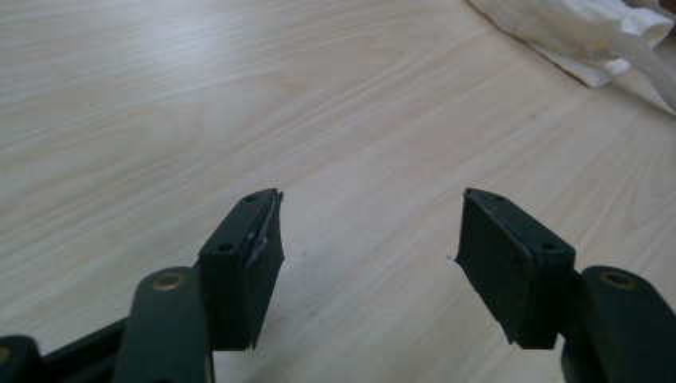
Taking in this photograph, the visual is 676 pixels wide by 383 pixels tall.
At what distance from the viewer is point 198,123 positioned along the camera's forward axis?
168mm

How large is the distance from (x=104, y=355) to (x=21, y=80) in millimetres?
167

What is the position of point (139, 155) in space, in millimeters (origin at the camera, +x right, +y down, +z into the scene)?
(-88, -16, 153)

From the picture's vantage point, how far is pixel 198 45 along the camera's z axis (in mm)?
196

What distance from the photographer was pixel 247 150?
0.166 m

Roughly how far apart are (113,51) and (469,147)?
20.1cm

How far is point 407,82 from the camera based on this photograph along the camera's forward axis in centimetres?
21.6

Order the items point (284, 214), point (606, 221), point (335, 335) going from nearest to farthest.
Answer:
point (335, 335)
point (284, 214)
point (606, 221)

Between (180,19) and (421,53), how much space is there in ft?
0.508

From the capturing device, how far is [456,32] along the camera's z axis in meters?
0.258

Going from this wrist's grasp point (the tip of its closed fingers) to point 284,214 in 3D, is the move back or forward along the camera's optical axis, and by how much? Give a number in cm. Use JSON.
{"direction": "forward", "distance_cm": 4.0}

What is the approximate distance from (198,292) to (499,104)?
0.220 metres

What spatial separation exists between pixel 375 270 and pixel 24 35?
0.210 metres

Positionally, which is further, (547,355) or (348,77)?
(348,77)

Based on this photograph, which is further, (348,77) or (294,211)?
(348,77)

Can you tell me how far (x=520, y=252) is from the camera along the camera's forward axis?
0.234ft

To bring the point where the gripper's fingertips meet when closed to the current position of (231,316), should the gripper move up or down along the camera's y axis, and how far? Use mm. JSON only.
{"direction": "down", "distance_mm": 19}

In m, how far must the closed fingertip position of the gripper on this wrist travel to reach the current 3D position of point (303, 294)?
0.048

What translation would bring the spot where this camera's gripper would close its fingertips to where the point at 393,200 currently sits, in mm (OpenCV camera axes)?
(17, -2, 55)

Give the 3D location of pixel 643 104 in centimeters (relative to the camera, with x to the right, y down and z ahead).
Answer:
(23.0, -6.5, 25.6)

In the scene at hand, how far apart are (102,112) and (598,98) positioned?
0.315 m

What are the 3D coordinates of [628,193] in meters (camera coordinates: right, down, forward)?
(0.173, 0.002, 0.202)

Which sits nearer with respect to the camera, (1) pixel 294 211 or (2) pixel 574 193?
(1) pixel 294 211

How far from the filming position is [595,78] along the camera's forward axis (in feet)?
0.845

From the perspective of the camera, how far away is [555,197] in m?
0.189

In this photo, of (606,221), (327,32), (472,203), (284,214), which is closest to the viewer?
(472,203)

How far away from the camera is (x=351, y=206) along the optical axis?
16.1 centimetres
